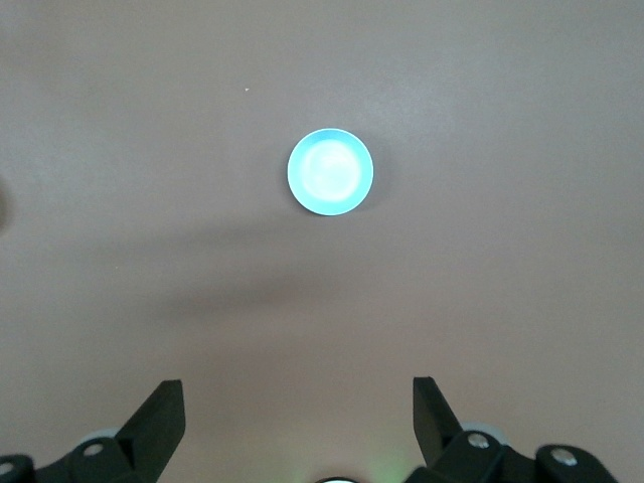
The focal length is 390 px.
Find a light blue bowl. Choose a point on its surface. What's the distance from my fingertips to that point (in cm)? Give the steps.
Where the fingertips would meet: pixel (298, 384), depth ≈ 16.4 cm
Light blue bowl: pixel (329, 175), depth ≈ 58.3 cm
Forward = object depth − fingertip depth = 58.3 − 16.4 = 41.9 cm
Right of the fingertips ≈ 1.8 cm
Down from the fingertips ≈ -16.1 cm
Straight-line distance = √(forward² + right² + down²) = √(41.9² + 1.8² + (-16.1)²) = 44.9 cm
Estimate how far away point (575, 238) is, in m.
0.600
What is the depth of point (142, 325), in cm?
64.0
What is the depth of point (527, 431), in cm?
66.6
